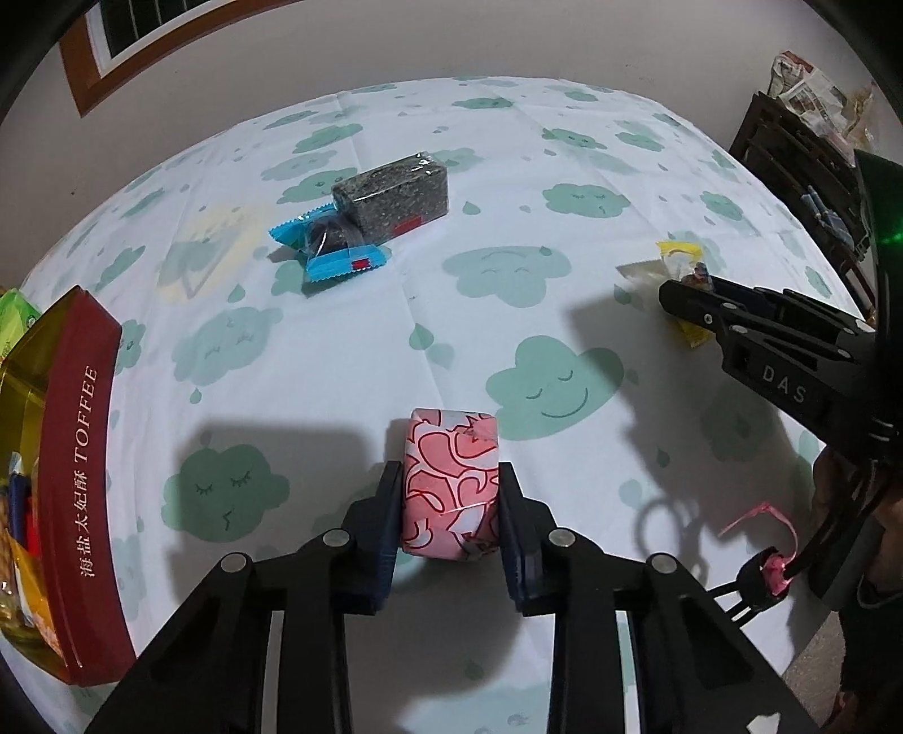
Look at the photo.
Input: Quick check: width of the pink patterned snack packet?
Output: 0.029 metres
